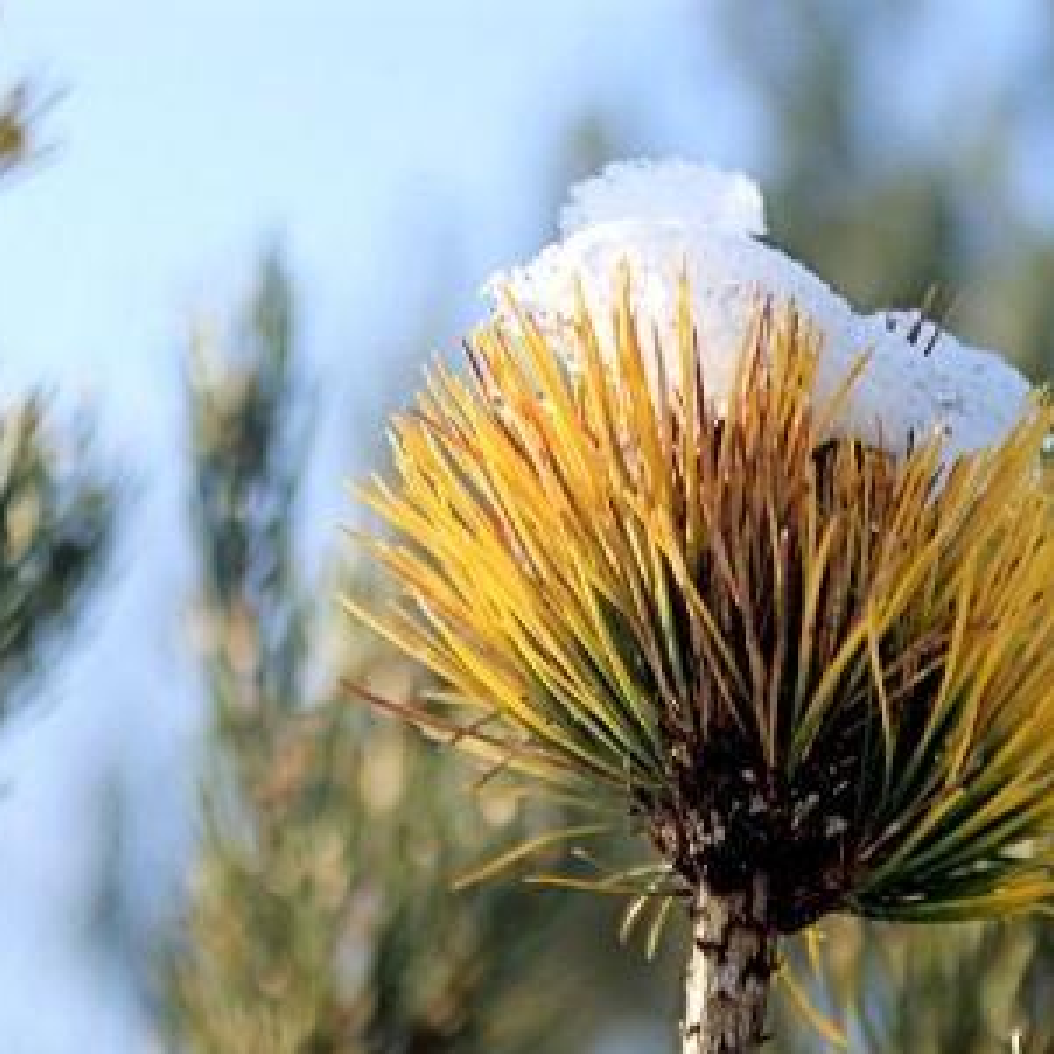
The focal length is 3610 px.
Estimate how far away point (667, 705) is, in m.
0.351
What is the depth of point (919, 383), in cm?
35.8
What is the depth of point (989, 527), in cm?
34.9
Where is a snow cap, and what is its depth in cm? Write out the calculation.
Location: (744, 281)
Edges: (562, 225), (1017, 414)
Size in pixels = sqrt((1017 - 562)**2 + (414 - 225)**2) = 493 px
Physical size ~ 4.9 cm
Depth = focal length * physical size / size in pixels = 3610 * 4.9 / 493 = 35.9 cm
